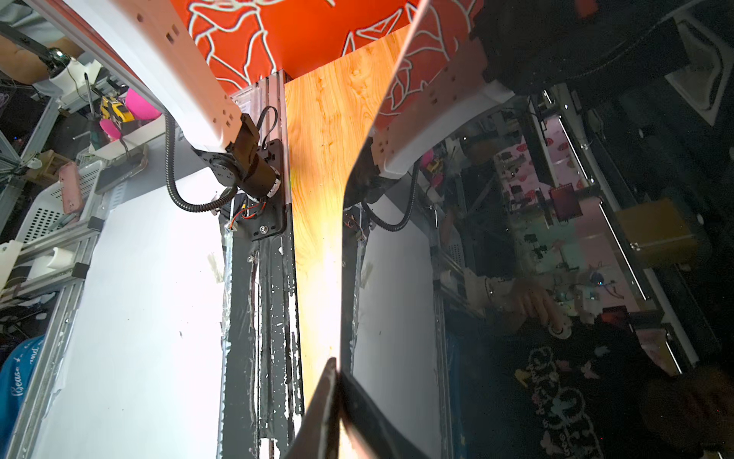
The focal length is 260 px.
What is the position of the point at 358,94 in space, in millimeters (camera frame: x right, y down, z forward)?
(-1, -236, 508)

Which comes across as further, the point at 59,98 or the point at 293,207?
the point at 59,98

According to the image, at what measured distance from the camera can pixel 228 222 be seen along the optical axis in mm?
483

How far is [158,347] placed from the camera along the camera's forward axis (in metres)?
0.429

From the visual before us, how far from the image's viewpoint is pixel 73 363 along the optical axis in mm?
476

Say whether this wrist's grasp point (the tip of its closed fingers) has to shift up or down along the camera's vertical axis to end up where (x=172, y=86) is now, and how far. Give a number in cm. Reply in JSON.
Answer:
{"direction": "up", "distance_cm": 18.2}

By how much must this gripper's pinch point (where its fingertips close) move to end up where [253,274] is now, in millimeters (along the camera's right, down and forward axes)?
(-171, 30, 329)

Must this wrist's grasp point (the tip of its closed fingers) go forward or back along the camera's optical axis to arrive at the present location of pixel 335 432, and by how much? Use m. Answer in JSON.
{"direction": "back", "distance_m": 0.030}

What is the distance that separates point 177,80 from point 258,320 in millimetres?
305

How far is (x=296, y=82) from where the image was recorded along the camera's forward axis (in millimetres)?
585

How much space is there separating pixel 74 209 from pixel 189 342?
0.703 meters

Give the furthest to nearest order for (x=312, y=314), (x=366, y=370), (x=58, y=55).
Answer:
(x=58, y=55), (x=312, y=314), (x=366, y=370)

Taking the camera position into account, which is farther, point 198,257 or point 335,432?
point 198,257

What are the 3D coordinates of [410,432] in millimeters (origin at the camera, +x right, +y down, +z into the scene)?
(39, 148, 194)

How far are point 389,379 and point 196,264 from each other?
0.406 metres

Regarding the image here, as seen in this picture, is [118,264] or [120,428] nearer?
[120,428]

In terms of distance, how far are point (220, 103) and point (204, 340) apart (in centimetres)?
33.2

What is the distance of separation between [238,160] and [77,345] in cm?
49.0

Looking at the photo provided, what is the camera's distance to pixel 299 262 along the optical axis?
40.6cm

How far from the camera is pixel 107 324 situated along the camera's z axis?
48.6 centimetres

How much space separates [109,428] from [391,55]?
0.775 m

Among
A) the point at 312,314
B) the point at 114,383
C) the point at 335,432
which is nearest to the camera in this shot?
the point at 335,432

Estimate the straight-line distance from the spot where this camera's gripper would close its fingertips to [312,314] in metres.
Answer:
0.289

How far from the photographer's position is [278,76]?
617mm

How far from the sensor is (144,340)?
0.444 metres

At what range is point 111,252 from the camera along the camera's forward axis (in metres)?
0.566

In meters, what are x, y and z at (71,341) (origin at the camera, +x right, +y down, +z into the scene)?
(-0.559, 0.219, 0.500)
